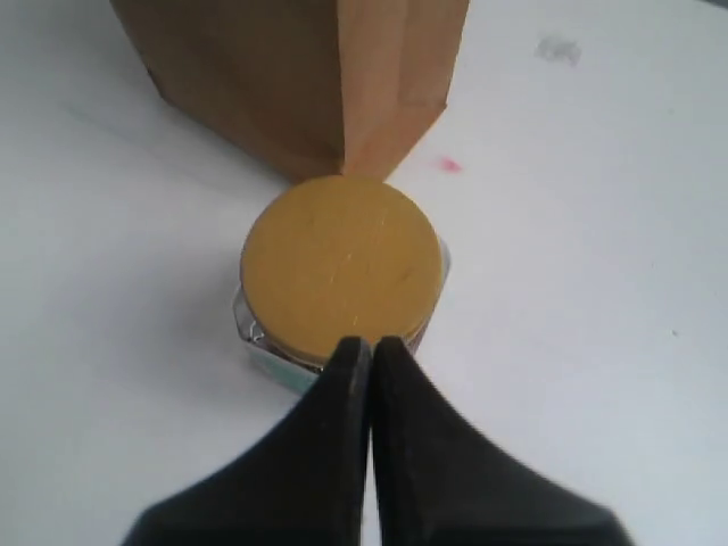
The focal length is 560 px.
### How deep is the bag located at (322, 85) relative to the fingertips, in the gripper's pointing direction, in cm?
Estimated 21.8 cm.

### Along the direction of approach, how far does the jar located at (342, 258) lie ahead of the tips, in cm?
Around 13.9 cm forward.

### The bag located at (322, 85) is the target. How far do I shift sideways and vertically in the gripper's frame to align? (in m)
The gripper should go 0.021 m left and 0.050 m up.

